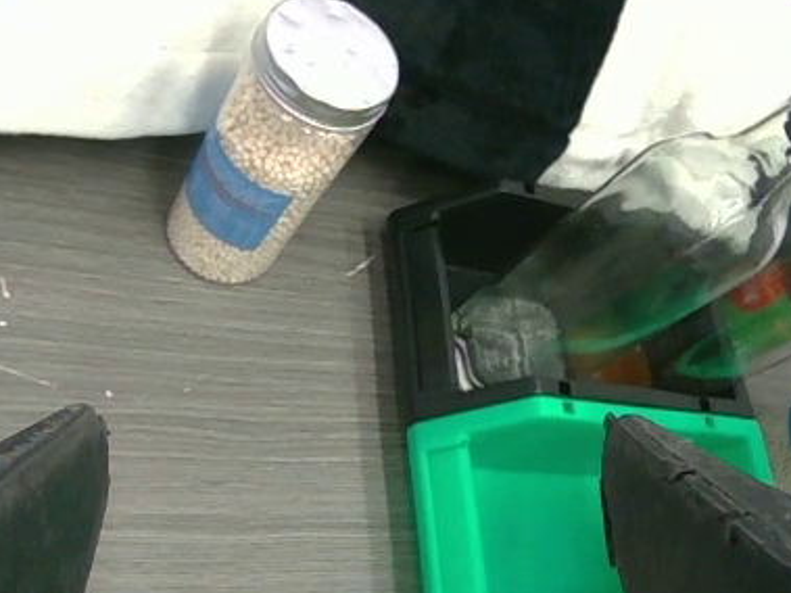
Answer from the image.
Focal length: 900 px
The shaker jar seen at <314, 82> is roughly 5 centimeters across.
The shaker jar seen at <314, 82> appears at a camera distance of 34 centimeters.
